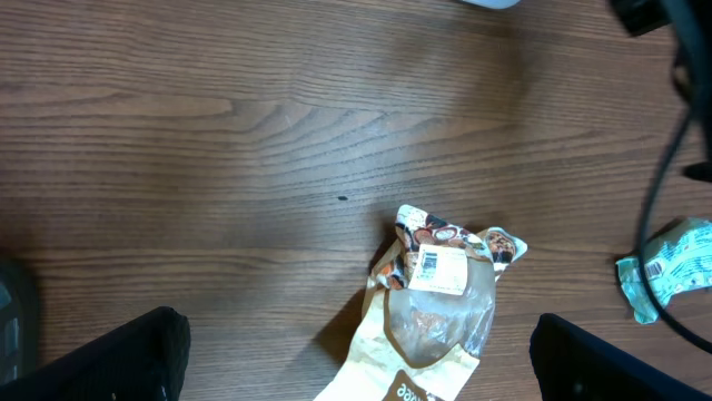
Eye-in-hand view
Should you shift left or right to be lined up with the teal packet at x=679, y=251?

Right, no doubt.

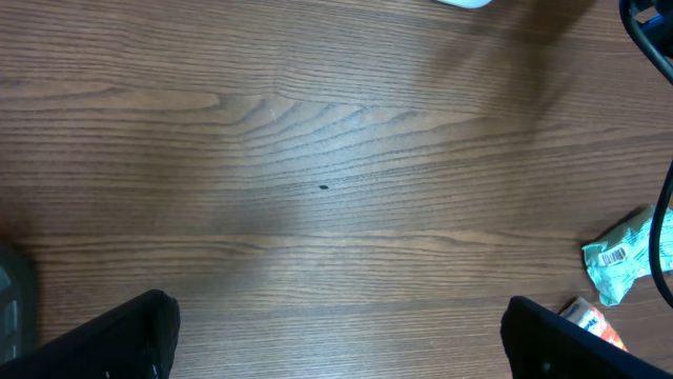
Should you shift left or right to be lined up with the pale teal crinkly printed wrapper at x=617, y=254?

Right, no doubt.

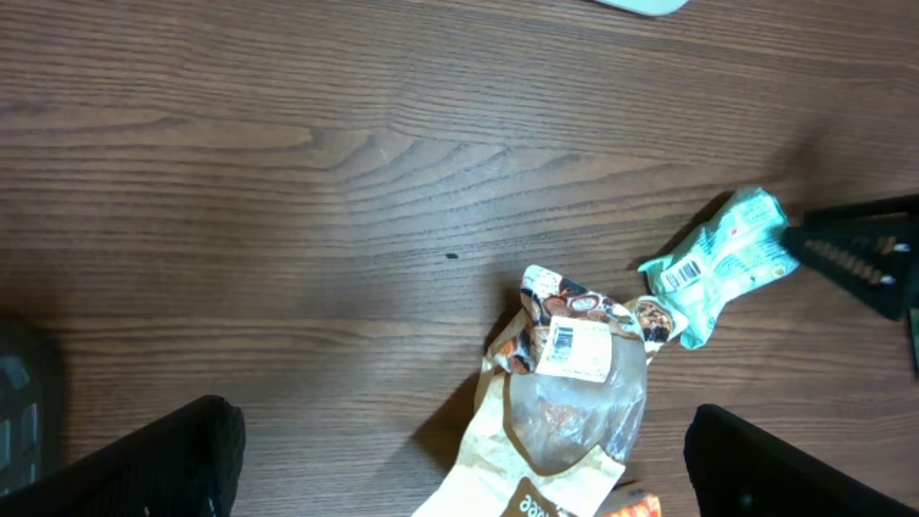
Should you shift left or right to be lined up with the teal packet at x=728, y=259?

Right, no doubt.

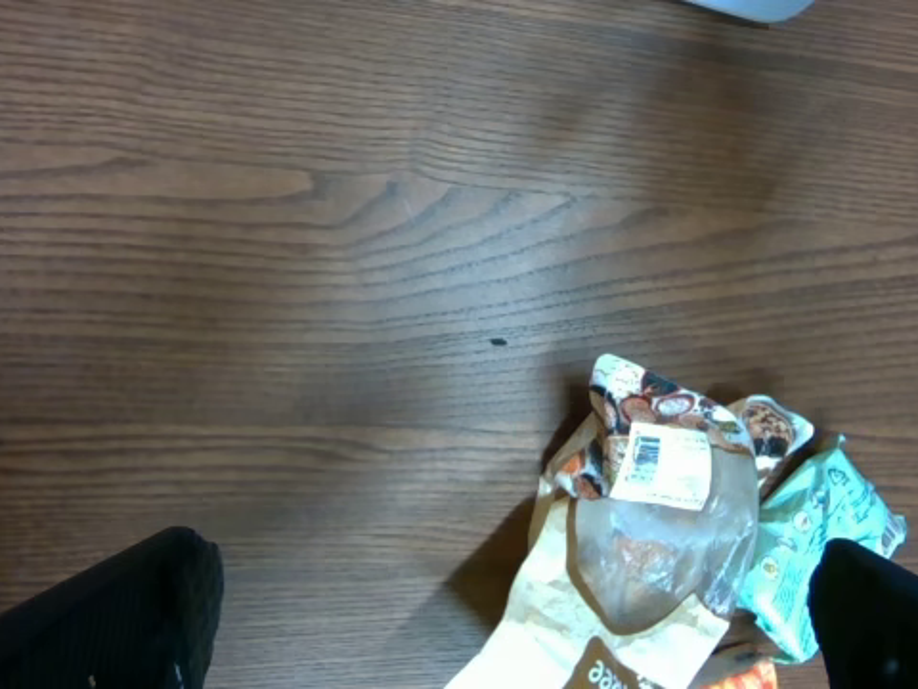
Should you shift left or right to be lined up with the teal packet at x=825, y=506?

Right, no doubt.

